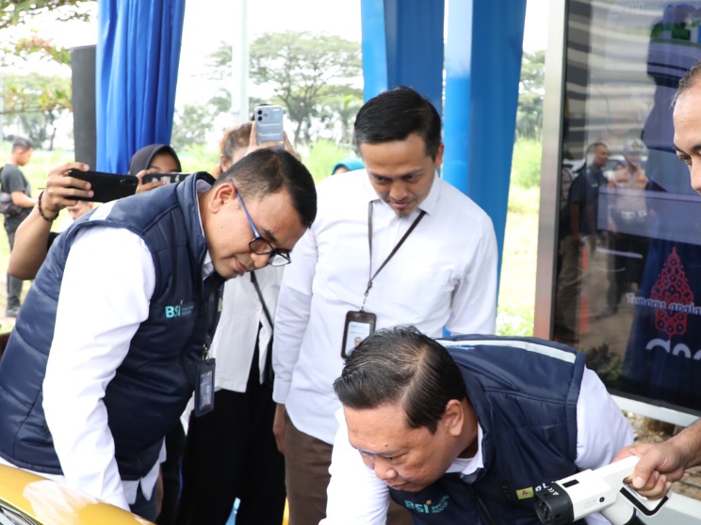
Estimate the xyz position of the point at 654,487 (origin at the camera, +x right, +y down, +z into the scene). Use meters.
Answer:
(0.62, 0.46, 2.06)

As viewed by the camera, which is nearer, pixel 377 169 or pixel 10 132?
pixel 377 169

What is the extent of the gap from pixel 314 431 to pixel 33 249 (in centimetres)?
114

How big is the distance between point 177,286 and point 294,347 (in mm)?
1062

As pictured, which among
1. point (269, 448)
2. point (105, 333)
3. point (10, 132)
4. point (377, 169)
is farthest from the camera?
point (10, 132)

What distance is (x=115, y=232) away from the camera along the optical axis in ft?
8.11

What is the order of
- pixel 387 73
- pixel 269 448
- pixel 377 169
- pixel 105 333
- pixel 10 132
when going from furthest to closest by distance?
pixel 10 132 > pixel 387 73 > pixel 269 448 > pixel 377 169 > pixel 105 333

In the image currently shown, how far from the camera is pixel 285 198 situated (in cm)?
253

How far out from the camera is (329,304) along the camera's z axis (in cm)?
340

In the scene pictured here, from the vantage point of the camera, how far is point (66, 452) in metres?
2.43

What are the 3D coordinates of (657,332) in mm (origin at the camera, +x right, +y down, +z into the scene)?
(1277, 292, 4169)

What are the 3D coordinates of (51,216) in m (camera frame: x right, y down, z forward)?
(-0.97, -0.15, 3.39)

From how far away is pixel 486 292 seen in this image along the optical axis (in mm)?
3372

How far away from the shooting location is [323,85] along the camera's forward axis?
2429 centimetres

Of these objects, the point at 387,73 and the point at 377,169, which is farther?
the point at 387,73

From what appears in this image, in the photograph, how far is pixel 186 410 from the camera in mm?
3075

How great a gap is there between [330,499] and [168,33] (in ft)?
11.9

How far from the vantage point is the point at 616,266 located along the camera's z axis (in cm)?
425

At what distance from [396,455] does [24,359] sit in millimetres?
1141

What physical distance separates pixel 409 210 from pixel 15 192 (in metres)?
8.78

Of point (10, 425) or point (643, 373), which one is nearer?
point (10, 425)

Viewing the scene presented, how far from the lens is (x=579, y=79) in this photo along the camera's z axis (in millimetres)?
4181

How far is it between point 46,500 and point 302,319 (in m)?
1.51
